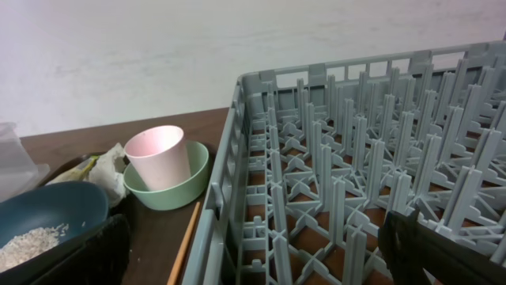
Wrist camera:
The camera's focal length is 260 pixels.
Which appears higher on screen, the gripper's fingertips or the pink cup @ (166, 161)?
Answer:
the pink cup @ (166, 161)
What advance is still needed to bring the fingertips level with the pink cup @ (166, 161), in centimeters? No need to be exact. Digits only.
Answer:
20
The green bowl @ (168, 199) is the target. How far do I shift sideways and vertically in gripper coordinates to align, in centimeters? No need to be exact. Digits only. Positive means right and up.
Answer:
(-10, -12)
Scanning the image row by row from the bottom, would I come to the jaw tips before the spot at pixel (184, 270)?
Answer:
no
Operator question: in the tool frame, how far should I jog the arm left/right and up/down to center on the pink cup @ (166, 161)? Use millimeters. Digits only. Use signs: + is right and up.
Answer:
(-102, -78)
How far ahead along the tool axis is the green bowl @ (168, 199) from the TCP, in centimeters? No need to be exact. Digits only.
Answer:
19
